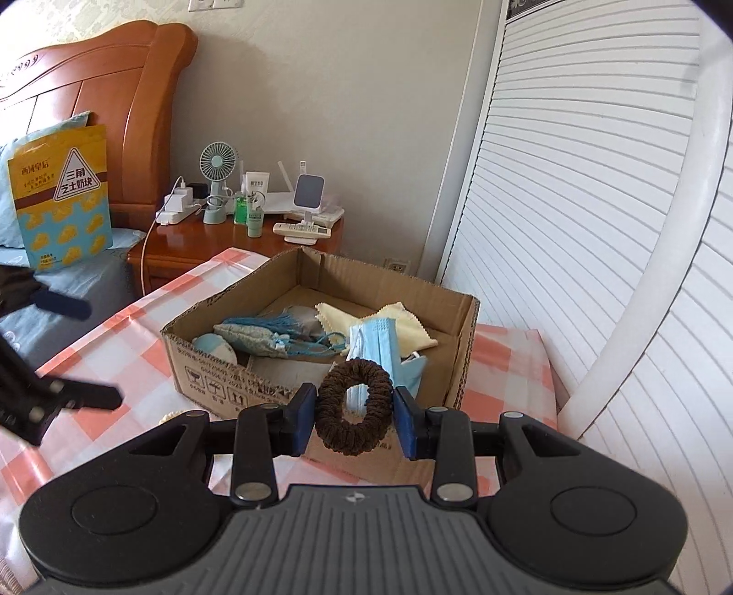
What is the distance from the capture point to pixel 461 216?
0.941 m

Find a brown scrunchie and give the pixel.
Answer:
(353, 405)

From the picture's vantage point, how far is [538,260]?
0.531 meters

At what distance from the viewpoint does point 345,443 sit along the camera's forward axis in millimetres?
127

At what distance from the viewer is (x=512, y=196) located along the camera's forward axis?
0.636 m

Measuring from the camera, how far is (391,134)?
0.889 m

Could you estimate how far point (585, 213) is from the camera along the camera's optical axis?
0.401m

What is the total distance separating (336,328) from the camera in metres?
0.383

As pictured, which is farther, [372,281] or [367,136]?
[367,136]

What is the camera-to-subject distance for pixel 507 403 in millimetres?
361

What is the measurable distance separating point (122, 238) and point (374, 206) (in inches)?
29.20

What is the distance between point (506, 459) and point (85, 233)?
0.876m

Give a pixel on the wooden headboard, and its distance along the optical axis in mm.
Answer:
(105, 101), 634 mm

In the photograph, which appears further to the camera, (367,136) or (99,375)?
(367,136)

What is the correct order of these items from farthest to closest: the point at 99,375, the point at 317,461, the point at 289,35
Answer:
the point at 289,35 → the point at 99,375 → the point at 317,461

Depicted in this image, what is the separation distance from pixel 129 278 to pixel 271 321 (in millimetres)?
547

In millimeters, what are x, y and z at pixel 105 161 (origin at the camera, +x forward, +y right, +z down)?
(564, -567, -348)

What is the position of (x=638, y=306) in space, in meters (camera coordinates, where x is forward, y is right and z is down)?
(0.258, 0.287, -0.008)

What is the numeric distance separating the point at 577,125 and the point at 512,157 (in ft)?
0.799
